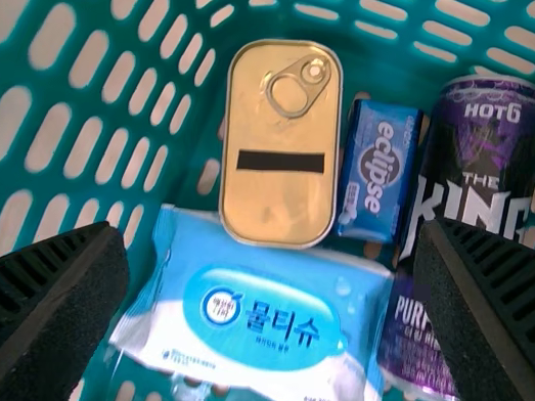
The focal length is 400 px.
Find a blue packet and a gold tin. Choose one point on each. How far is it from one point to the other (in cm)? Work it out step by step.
Blue packet: at (282, 324), depth ≈ 19.8 cm
Gold tin: at (282, 118), depth ≈ 19.8 cm
Difference across the image ≈ 10.3 cm
Depth difference = 19.8 - 19.8 = 0.0 cm
Distance = √(difference across the image² + depth difference²) = √(10.3² + 0.0²) = 10.3 cm
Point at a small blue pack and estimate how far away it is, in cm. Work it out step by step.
Pixel: (385, 130)
Edges: (367, 239), (388, 104)
Size in the image = √((388 - 367)² + (239 - 104)²) = 137 px
Physical size ≈ 7.6 cm
Distance from the camera = focal length · physical size / size in the image = 400 · 7.6 / 137 = 22.2 cm
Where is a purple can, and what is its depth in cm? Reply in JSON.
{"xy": [409, 358], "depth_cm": 18.3}
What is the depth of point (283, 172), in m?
0.197
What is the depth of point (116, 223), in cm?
19.5
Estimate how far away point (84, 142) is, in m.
0.158
